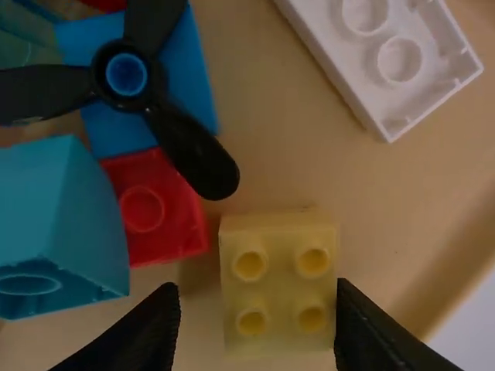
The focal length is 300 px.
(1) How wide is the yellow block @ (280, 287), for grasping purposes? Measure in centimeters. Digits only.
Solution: 3.2
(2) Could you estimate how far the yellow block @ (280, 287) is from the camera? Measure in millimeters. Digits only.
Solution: 83
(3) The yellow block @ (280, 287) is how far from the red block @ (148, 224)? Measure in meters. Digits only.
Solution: 0.041
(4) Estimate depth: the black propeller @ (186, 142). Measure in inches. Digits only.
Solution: 2.8
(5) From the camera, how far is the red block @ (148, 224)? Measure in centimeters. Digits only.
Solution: 8.7
